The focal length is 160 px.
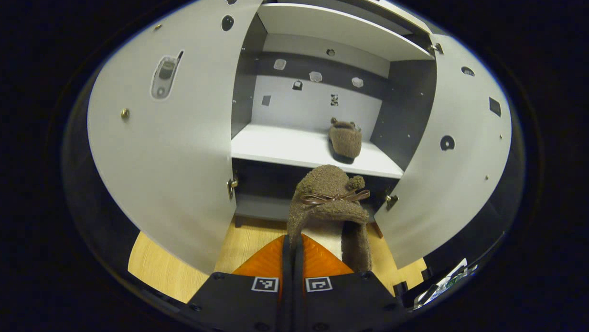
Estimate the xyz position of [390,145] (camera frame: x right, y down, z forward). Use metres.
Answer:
(0.342, -0.084, 0.463)

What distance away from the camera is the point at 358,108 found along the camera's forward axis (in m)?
0.528

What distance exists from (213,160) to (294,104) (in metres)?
0.391

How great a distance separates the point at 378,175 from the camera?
14.19 inches

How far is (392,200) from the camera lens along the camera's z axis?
1.290 feet

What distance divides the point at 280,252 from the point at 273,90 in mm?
543

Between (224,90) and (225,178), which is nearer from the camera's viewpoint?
(224,90)

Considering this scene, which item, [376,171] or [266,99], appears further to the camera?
[266,99]

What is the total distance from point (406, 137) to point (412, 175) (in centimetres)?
14.2

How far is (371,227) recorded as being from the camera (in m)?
0.562

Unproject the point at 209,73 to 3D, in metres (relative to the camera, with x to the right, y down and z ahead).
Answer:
(-0.118, -0.147, 0.151)

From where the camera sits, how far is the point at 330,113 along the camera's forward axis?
21.31 inches

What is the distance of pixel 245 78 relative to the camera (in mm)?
345

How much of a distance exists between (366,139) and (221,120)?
57.4 centimetres

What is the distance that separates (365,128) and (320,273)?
2.087ft

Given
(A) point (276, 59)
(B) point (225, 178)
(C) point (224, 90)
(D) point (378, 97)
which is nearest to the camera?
(C) point (224, 90)

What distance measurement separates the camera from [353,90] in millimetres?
483

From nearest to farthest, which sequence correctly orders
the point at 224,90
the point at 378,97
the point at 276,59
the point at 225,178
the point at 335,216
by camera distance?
the point at 335,216, the point at 224,90, the point at 225,178, the point at 276,59, the point at 378,97

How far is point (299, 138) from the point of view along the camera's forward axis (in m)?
0.494

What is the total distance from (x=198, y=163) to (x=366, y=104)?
601mm

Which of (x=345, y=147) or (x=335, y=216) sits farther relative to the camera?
(x=345, y=147)

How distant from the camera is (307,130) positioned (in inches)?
22.70

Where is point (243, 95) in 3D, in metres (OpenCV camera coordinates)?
(-0.144, -0.230, 0.378)
